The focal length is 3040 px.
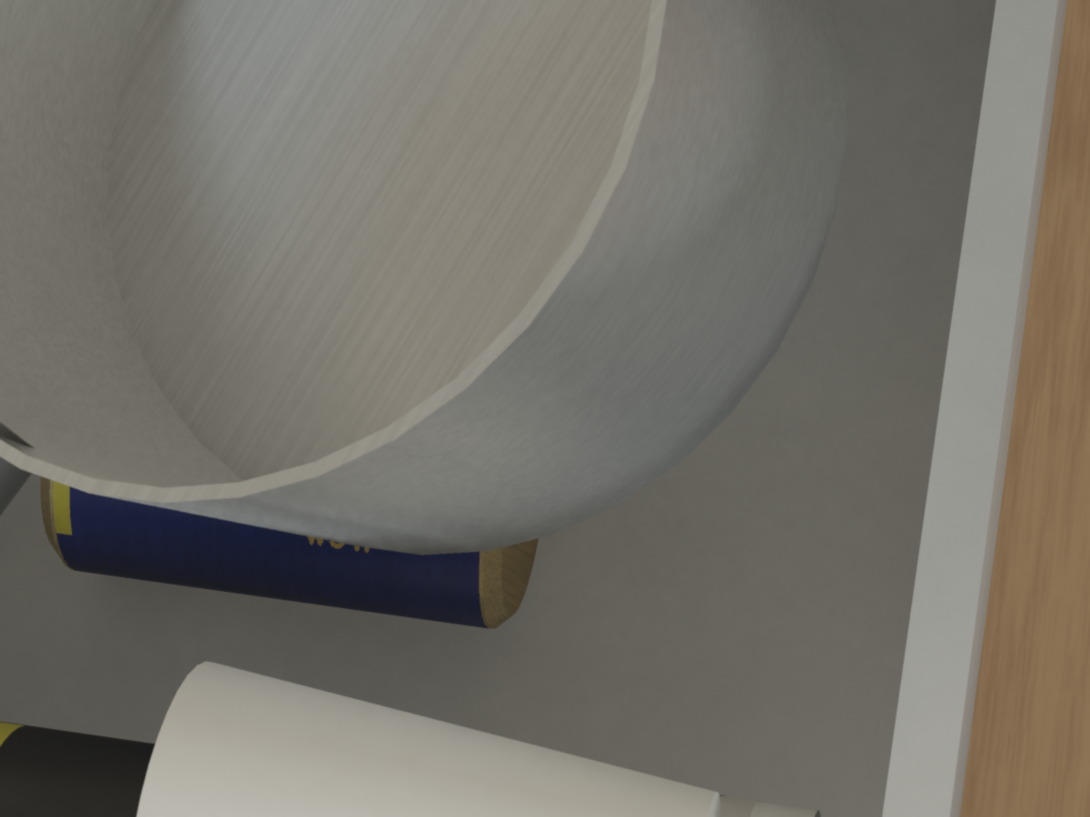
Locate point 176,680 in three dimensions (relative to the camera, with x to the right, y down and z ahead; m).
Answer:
(-0.099, 0.073, 0.819)

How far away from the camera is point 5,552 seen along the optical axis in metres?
0.837

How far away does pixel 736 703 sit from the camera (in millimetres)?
799

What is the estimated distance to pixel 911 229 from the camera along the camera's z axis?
83.8 centimetres

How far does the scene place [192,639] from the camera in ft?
2.698

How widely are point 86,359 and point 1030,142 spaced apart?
0.733ft

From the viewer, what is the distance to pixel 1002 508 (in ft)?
2.664

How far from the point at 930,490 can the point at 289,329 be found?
0.169 metres

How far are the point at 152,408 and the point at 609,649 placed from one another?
0.154m

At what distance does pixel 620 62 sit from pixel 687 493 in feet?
0.526

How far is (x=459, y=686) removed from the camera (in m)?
0.809

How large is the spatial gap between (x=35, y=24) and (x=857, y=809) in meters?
0.288

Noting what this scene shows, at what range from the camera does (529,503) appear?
0.658 metres

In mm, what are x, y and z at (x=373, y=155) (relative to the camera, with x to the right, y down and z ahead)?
(-41, -60, 722)

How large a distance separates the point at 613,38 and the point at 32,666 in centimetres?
25.2

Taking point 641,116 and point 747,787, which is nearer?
point 641,116

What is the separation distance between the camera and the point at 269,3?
74.1cm

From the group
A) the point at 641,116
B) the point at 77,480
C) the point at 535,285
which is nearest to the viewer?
the point at 641,116

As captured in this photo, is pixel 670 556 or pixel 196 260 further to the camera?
pixel 670 556

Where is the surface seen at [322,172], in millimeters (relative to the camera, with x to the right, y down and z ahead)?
(-53, -56, 727)

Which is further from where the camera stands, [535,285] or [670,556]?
[670,556]

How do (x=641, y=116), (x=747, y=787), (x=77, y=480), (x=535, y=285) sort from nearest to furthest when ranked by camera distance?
(x=641, y=116) → (x=77, y=480) → (x=535, y=285) → (x=747, y=787)

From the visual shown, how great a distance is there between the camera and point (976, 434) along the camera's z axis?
0.642 m
